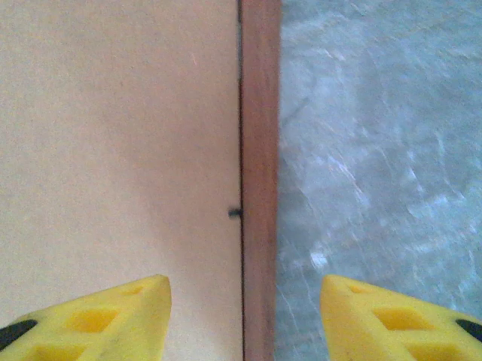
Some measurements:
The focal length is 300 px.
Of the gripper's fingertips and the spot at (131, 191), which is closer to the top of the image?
The spot at (131, 191) is closer to the top edge than the gripper's fingertips.
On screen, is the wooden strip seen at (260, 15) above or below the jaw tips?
In the picture, the wooden strip seen at (260, 15) is above the jaw tips.
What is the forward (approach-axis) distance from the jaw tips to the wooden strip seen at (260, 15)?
7.1 cm in the pointing direction.
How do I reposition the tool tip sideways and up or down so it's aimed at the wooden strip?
0.6 cm to the right and 8.0 cm up, roughly.
